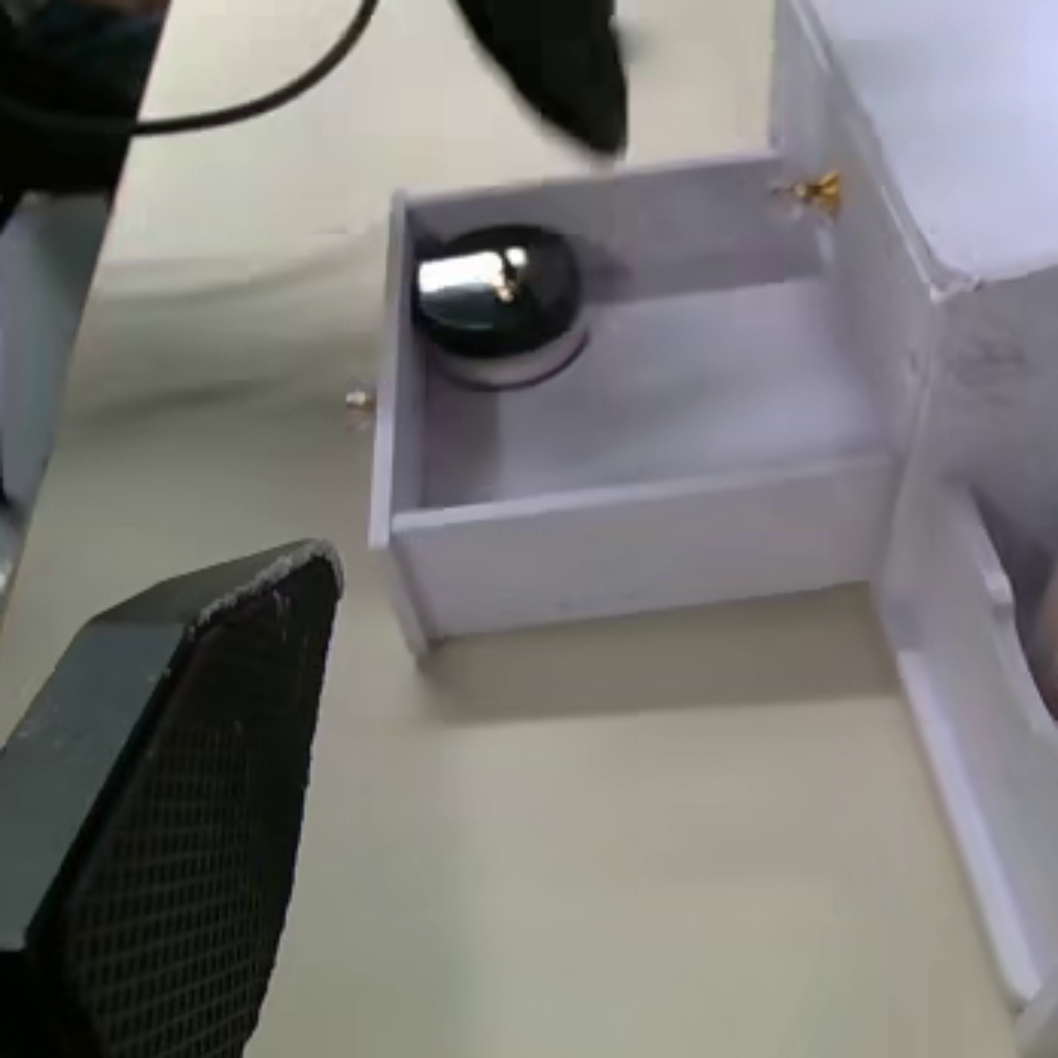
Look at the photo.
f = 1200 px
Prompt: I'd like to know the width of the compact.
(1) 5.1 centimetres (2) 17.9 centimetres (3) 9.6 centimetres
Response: 1

